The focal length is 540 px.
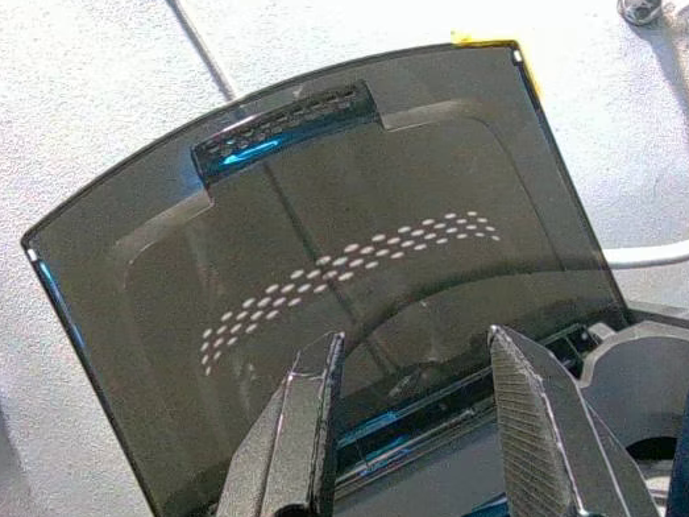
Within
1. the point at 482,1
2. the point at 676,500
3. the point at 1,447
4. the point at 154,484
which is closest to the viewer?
the point at 676,500

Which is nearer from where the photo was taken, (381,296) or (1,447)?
(381,296)

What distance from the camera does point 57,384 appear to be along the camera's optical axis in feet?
1.773

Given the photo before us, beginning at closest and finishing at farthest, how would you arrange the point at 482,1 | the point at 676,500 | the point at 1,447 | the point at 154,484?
the point at 676,500 → the point at 154,484 → the point at 1,447 → the point at 482,1

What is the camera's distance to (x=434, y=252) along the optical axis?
1.422 ft

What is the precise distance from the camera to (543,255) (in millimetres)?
443

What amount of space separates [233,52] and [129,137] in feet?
0.480

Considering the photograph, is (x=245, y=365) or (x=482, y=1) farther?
(x=482, y=1)

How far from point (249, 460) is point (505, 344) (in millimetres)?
51

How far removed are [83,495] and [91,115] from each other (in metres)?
0.397

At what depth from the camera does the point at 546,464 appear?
2.94 inches

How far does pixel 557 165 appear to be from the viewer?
464mm

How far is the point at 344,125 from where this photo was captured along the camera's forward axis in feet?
1.425

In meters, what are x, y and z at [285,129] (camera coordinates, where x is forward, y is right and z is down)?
(0.425, -0.048, -0.102)

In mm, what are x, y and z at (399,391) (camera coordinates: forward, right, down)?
(423, 44, 107)

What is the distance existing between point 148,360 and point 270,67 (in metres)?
0.352

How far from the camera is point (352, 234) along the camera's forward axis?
427 millimetres

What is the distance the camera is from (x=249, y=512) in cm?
6.8

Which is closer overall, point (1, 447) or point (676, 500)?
point (676, 500)

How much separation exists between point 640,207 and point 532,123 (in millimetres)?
300

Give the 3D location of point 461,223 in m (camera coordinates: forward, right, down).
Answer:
(0.440, 0.097, -0.029)

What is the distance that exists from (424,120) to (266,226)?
16.0 centimetres

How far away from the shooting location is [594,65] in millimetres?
664
